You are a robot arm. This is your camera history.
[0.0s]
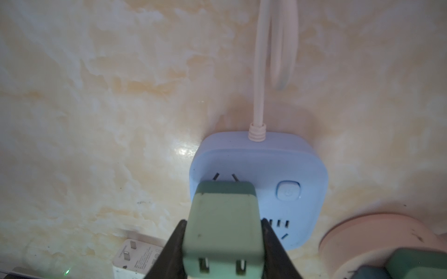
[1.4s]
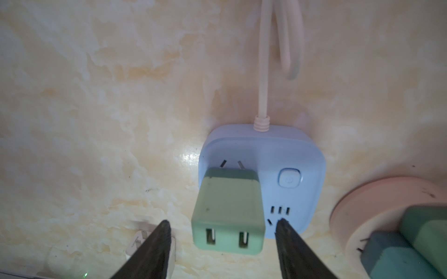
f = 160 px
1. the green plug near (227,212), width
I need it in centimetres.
3.9 centimeters
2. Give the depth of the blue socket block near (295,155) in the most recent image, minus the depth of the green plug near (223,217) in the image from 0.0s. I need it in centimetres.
2.6 centimeters
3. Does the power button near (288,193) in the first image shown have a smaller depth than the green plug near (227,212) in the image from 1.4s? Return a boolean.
false
